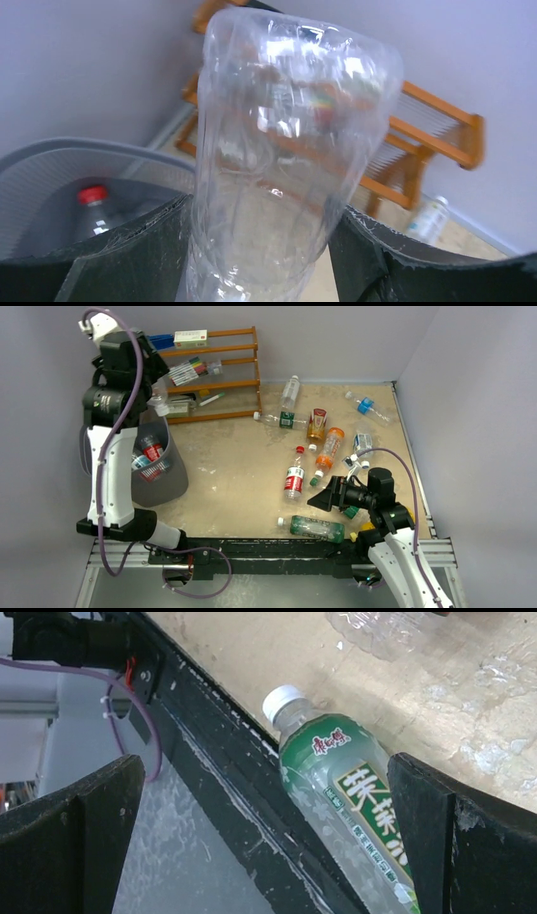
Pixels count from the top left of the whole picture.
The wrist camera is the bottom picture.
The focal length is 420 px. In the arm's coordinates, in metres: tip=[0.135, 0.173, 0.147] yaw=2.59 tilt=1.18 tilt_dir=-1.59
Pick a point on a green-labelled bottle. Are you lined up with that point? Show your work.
Green-labelled bottle: at (349, 812)
Going straight down, the gripper lands at: (455, 746)
Error right in the picture ≈ -0.027 m
Error up in the picture ≈ -0.033 m
Picture right, in the arm's axes = (cos(yaw), sin(yaw)) = (cos(2.59), sin(2.59)) = (-0.852, 0.524)
Picture up, in the arm's axes = (-sin(yaw), cos(yaw)) = (-0.524, -0.852)
Move = error right · picture right + error up · picture up = -0.027 · (-0.852, 0.524) + (-0.033) · (-0.524, -0.852) = (0.040, 0.014) m
Goal = tip + move = (0.135, 0.173) + (0.040, 0.014) = (0.175, 0.187) m
Distance to move = √(0.040² + 0.014²) = 0.042 m
Lined up (within 0.02 m)? 0.042 ≥ 0.02, so no
